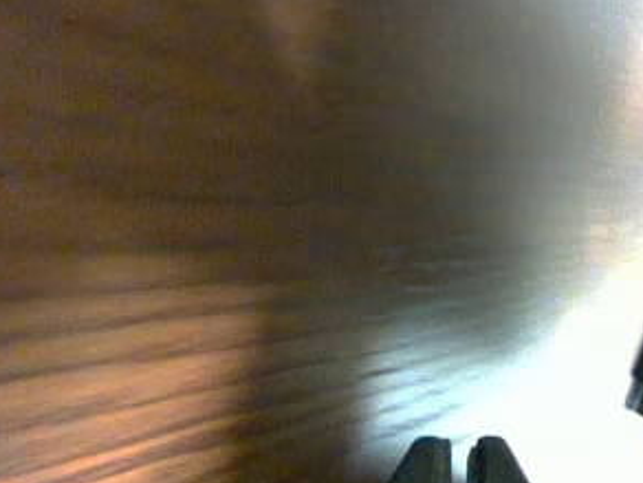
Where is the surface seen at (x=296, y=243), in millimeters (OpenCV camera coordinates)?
(-4, 0, 135)

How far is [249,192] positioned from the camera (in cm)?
12.2

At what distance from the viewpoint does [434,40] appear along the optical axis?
0.495ft

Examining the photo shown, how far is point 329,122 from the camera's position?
5.22 inches

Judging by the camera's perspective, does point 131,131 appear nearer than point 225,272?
Yes

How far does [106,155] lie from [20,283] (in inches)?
0.74

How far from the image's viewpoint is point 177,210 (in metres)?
0.111

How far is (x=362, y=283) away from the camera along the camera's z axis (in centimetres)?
15.6

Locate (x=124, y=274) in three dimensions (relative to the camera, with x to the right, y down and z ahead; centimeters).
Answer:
(-2.7, 0.5, 10.7)

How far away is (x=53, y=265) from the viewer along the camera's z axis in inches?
3.86

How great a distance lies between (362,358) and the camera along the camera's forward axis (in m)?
0.166

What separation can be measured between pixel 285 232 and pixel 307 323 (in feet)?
0.075

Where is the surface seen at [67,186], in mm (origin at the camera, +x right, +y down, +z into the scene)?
(-31, -7, 96)

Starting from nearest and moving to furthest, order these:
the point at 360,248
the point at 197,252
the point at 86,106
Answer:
the point at 86,106 → the point at 197,252 → the point at 360,248

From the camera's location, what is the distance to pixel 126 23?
96mm

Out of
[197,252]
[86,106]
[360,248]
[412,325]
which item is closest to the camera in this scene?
[86,106]

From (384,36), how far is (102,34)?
0.061 metres

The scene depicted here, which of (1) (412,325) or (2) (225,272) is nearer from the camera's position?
(2) (225,272)

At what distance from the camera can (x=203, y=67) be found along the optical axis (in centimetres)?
10.7

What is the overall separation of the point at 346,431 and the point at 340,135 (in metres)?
0.073

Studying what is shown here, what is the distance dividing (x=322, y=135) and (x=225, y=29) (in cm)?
3.1

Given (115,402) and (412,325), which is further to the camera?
(412,325)
